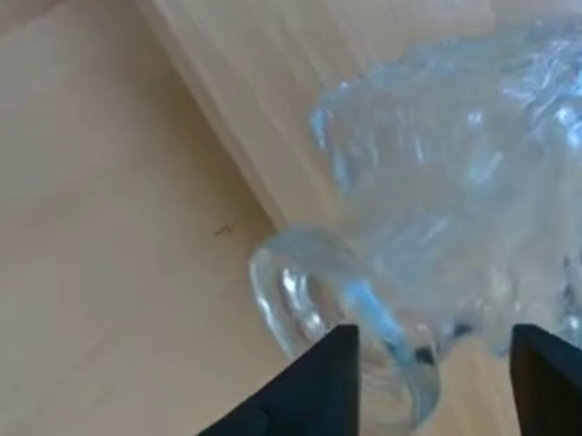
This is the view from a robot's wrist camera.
Estimate depth: the spot at pixel (90, 61). Measure in millimeters. Leave out the unit.
Answer:
160
the camera and the spot at pixel (265, 99) more than 210 mm apart?
Answer:
nope
which is nearer, the spot at pixel (20, 194) or the spot at pixel (331, 380)
Answer:
spot at pixel (331, 380)
From this vantage point, how far off is the spot at pixel (62, 376)? Measure in millimeters. Leave out the unit.
Answer:
172
In this picture, how far from the camera is the spot at pixel (159, 219)? Measure in millimeters. Leave out the unit.
Answer:
177
From the camera, how far is the spot at pixel (0, 46)? Measure in millimeters. Leave out the unit.
Answer:
150
Measure the straight-line distance from the spot at pixel (159, 219) to the spot at pixel (20, 194). Measure in millimeters. Leave out the unit.
Answer:
36
